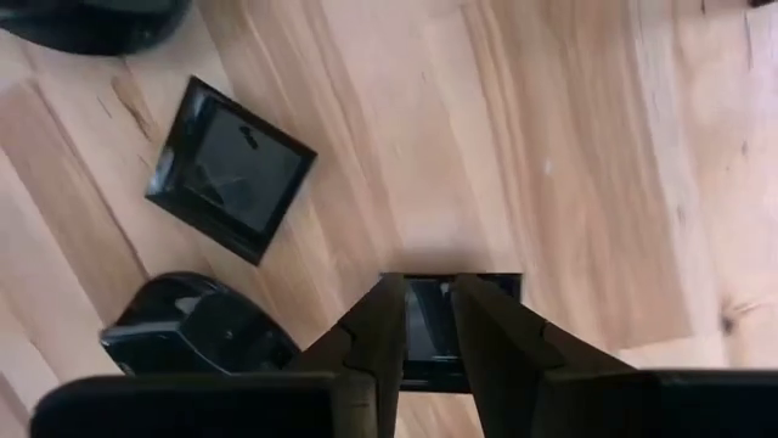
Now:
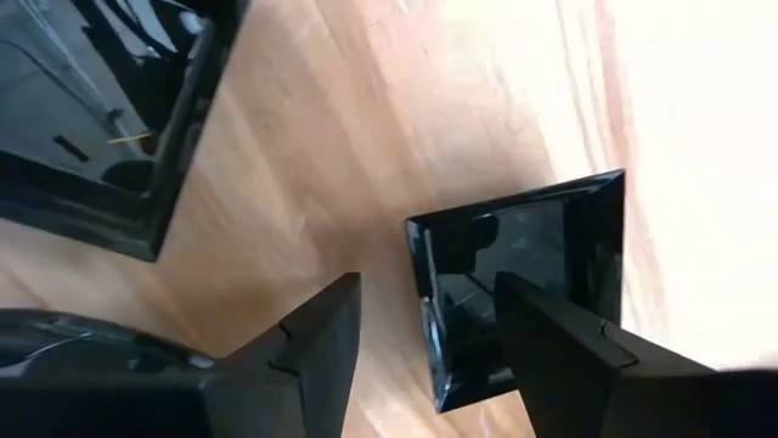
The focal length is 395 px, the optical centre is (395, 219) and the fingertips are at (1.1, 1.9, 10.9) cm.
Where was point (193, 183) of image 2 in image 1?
[285, 231]
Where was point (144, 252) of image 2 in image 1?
[255, 262]
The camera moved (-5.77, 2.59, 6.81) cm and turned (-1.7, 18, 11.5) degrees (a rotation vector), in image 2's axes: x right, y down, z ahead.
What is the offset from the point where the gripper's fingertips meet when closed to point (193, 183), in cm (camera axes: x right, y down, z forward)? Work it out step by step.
In image 1: (285, 231)
Lens distortion: small
Without the rotation = (285, 231) rotated by (1.7, -18, -11.5) degrees = (139, 259)
Parallax in y = 259 - 183 = 76 px
Pixels from centre = 259 - 219 = 40 px
Depth = (focal length * move down - pixels from centre * move ahead) / parallax = (395 * 2.59 - 40 * 6.81) / 76 = (1023.05 - 272.4) / 76 = 750.65 / 76 = 9.9 cm
Right of the camera = (x - centre x) * depth / focal length = (193 - 395) * 9.9 / 395 = -5.1 cm
Down from the camera = (y - centre y) * depth / focal length = (183 - 219) * 9.9 / 395 = -0.9 cm
From the fingertips = (right, down, depth) - fingertips = (-5.1, -0.9, 9.9) - (1.1, 1.9, 10.9) = (-6.2, -2.8, -1.0) cm
Would closing now pinch that exact spot? no
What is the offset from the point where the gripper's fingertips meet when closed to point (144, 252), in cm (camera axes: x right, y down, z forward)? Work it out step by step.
In image 1: (255, 262)
Lens distortion: small
Without the rotation = (255, 262) rotated by (1.7, -18, -11.5) degrees = (107, 303)
Parallax in y = 303 - 252 = 51 px
Pixels from centre = 303 - 219 = 84 px
Depth = (focal length * move down - pixels from centre * move ahead) / parallax = (395 * 2.59 - 84 * 6.81) / 51 = (1023.05 - 572.04) / 51 = 451.01 / 51 = 8.8 cm
Right of the camera = (x - centre x) * depth / focal length = (144 - 395) * 8.8 / 395 = -5.6 cm
Down from the camera = (y - centre y) * depth / focal length = (252 - 219) * 8.8 / 395 = 0.7 cm
From the fingertips = (right, down, depth) - fingertips = (-5.6, 0.7, 8.8) - (1.1, 1.9, 10.9) = (-6.7, -1.2, -2.1) cm
Would closing now pinch that exact spot? no
